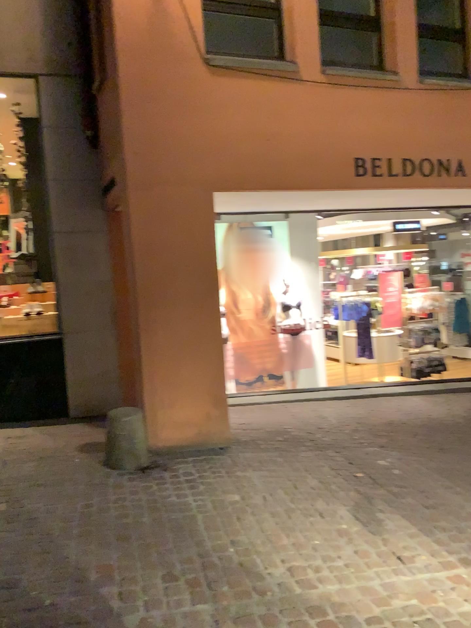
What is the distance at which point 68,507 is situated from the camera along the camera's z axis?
3240 millimetres

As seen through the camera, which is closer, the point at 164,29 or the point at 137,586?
the point at 137,586

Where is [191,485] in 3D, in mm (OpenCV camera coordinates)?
(-301, 1246, 3627)

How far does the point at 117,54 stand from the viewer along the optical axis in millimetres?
4070

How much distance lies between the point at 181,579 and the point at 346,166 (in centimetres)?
375

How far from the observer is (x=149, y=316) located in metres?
4.25

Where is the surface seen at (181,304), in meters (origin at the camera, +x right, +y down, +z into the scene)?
(-0.44, -0.02, 4.34)

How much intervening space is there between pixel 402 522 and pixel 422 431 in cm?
199

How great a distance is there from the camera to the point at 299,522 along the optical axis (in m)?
3.14

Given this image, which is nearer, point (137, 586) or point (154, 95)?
point (137, 586)

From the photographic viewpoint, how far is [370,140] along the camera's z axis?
16.0 feet

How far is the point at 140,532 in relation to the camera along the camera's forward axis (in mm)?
2957

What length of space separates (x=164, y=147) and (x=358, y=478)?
2.99m

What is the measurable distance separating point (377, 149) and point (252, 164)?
1.28m

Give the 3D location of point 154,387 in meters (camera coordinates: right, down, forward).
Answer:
(-0.66, 0.66, 4.28)

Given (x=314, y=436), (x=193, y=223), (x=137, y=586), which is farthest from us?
(x=314, y=436)

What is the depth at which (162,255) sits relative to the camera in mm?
4262

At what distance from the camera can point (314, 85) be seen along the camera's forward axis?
470cm

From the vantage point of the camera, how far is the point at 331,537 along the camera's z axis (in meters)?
2.97

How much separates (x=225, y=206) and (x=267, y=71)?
120 centimetres

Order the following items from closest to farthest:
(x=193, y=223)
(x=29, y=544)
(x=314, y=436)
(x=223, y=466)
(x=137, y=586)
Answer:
(x=137, y=586) < (x=29, y=544) < (x=223, y=466) < (x=193, y=223) < (x=314, y=436)

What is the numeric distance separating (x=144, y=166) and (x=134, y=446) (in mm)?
2199

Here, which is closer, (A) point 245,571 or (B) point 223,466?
(A) point 245,571
